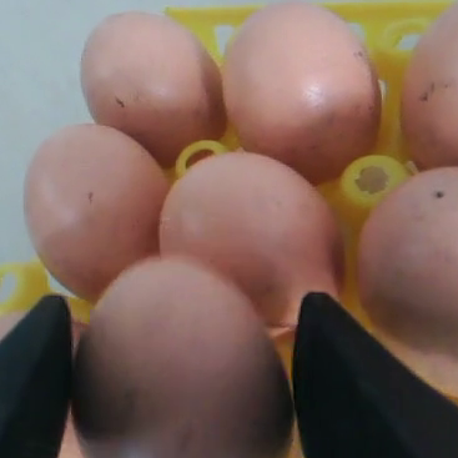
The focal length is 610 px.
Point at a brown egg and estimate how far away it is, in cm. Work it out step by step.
Location: (184, 381)
Edges: (73, 378), (286, 378)
Apparent span = 286 - 73 = 213 px
Physical span ≈ 3.8 cm
Distance = focal length · physical span / apparent span = 610 · 3.8 / 213 = 10.9 cm
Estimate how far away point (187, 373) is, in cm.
10.0
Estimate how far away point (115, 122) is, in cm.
18.8
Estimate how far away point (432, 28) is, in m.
0.154
